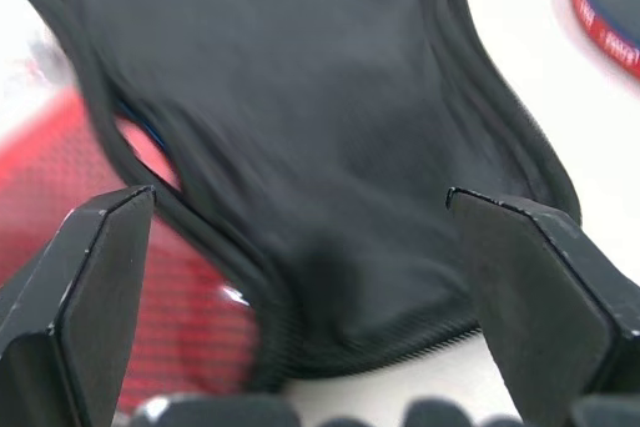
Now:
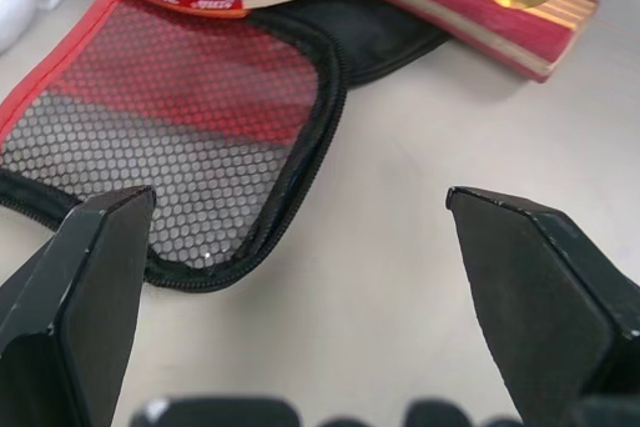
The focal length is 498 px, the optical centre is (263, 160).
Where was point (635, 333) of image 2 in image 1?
on the gripper
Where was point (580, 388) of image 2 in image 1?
on the gripper
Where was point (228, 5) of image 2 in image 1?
hidden
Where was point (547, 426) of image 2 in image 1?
on the gripper
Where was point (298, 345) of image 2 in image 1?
out of view
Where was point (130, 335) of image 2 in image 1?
on the gripper
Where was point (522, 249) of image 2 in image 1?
on the gripper
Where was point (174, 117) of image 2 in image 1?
out of view
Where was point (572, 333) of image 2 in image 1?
on the gripper
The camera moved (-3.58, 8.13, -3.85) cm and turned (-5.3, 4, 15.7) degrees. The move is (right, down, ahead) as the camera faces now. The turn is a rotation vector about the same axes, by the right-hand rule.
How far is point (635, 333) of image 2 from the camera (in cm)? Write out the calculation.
Match in image 1: it moves with the camera, so can't triangulate
Estimated depth ≈ 5.8 cm
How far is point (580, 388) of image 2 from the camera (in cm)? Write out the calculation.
Match in image 1: it moves with the camera, so can't triangulate
Estimated depth ≈ 6.3 cm
